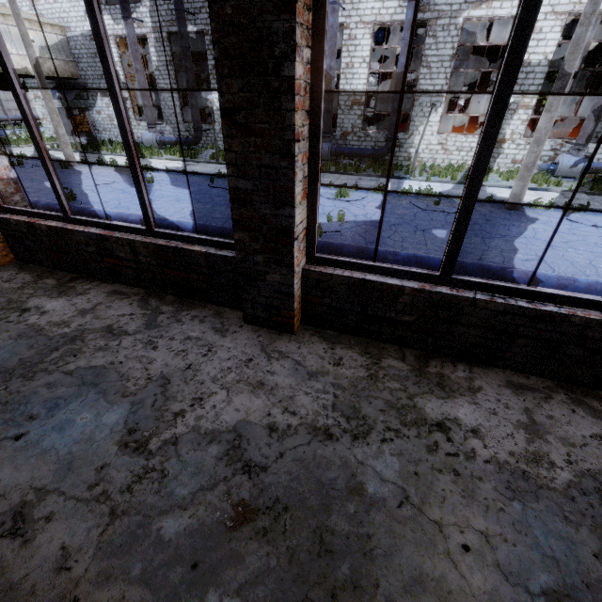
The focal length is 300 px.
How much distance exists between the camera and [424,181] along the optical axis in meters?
15.2

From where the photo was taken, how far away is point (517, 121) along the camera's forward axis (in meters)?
16.5

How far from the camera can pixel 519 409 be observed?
2.46 metres

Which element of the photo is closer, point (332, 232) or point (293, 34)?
point (293, 34)

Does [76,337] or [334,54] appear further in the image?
[334,54]

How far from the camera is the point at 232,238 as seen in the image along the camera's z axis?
5.44 metres

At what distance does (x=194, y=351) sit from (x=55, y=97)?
31718 millimetres

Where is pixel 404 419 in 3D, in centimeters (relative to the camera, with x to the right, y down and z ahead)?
(82, 93, 236)

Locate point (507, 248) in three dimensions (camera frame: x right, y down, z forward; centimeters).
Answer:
(565, -143, 824)

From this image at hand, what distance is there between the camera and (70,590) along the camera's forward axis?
1.51m

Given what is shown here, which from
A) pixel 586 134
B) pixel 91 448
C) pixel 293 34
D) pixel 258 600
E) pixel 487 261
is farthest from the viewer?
pixel 586 134

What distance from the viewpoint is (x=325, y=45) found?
6.95ft

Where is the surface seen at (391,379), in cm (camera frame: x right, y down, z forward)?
(81, 70, 270)

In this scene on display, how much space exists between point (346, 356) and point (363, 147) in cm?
2004

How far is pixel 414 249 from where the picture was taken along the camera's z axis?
8.09 m

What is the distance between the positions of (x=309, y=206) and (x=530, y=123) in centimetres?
2370

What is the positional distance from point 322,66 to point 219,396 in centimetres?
264

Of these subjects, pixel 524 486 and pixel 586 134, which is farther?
pixel 586 134

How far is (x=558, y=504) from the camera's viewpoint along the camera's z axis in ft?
6.15

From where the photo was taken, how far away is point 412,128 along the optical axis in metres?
18.2

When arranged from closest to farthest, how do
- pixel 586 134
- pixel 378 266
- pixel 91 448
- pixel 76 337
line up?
pixel 91 448
pixel 378 266
pixel 76 337
pixel 586 134

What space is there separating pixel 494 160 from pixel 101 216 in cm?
2040

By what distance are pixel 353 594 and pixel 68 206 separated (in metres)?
4.74
